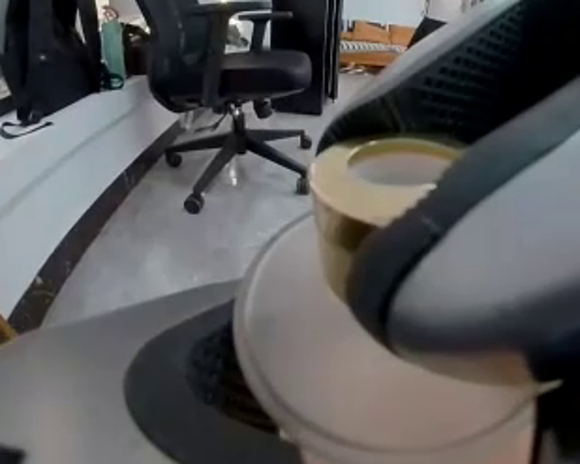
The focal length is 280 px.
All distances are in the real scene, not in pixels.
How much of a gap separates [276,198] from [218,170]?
0.250m

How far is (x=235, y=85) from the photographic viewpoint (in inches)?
34.00

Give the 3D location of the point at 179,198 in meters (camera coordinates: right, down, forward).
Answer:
(-0.441, -0.117, 1.183)

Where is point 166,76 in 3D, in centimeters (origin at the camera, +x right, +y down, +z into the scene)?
(-46.4, -49.5, 91.7)

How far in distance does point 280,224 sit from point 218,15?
27.79 inches

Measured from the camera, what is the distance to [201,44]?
3.822ft

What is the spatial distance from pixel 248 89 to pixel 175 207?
53.5 centimetres

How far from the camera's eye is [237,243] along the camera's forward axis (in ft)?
3.304

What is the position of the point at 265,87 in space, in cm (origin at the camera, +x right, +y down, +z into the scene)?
(-10.2, -45.0, 85.9)

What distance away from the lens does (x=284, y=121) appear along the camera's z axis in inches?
71.49

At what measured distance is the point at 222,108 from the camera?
106.6 cm

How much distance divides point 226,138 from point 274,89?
1.472 ft

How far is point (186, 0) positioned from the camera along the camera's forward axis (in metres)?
0.994

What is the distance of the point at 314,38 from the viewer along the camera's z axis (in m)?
1.539

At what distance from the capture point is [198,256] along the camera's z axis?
968 millimetres

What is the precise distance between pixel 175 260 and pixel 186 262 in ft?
0.127

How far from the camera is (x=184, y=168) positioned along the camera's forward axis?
1357 millimetres
